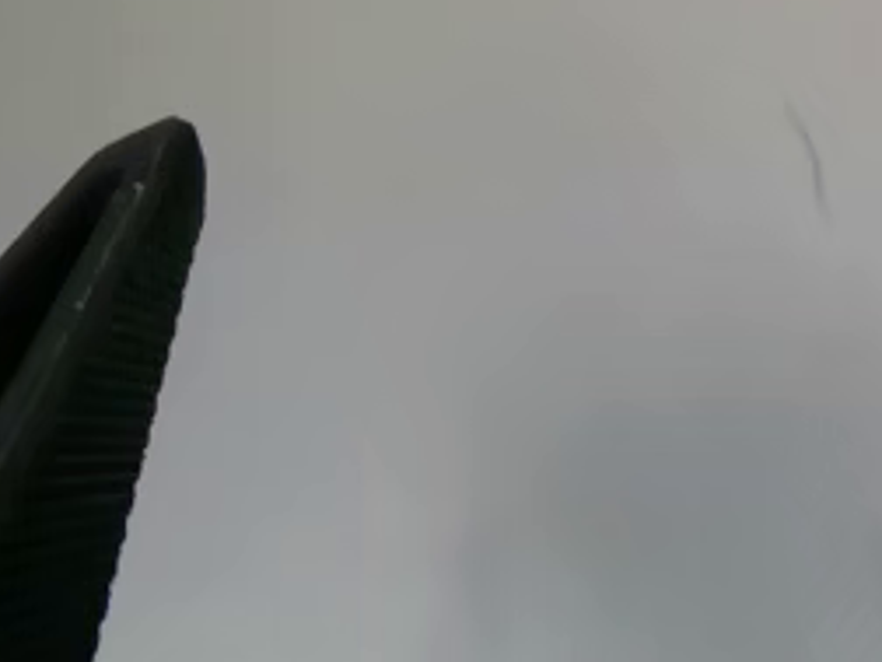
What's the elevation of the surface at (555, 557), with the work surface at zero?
0.0 cm
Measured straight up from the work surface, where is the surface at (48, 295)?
22.3 cm
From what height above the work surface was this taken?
29.4 cm
